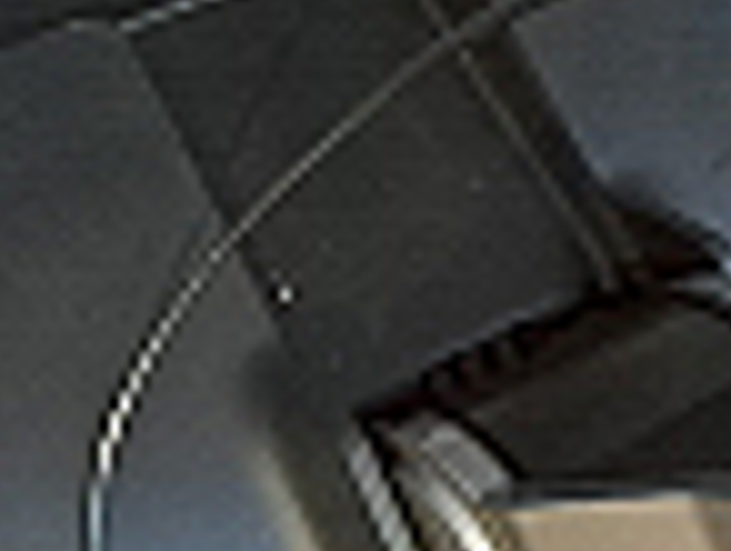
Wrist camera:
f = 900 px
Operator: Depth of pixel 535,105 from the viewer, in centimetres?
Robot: Estimated at 51.2 cm.
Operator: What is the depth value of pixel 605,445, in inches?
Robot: Approximately 13.7 in.
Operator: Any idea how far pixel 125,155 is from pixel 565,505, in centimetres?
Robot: Approximately 25.9 cm.
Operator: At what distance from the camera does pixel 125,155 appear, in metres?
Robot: Maybe 0.424 m.
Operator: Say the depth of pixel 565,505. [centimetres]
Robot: Maybe 28.7 cm.
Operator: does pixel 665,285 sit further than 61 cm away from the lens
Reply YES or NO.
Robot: NO
